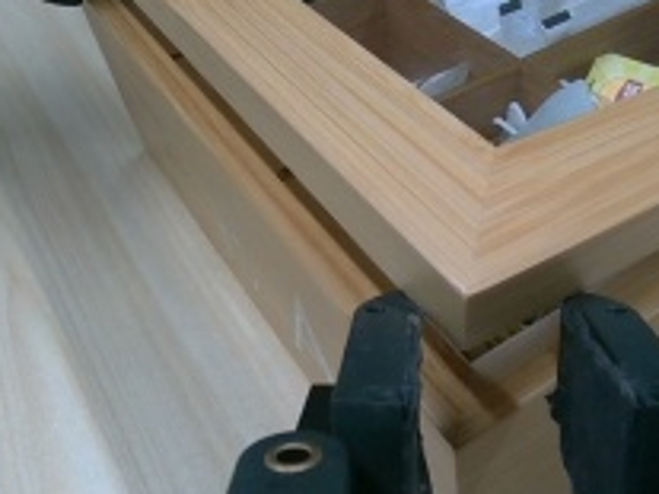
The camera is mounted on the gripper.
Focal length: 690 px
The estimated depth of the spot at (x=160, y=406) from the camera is 21.6 centimeters.
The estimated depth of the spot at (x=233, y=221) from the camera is 19.8 centimeters.
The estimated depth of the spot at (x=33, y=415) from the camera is 22.2 centimeters.
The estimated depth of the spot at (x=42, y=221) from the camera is 29.0 centimeters.
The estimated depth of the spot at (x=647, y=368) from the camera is 7.1 centimeters.
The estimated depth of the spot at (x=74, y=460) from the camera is 20.8 centimeters.
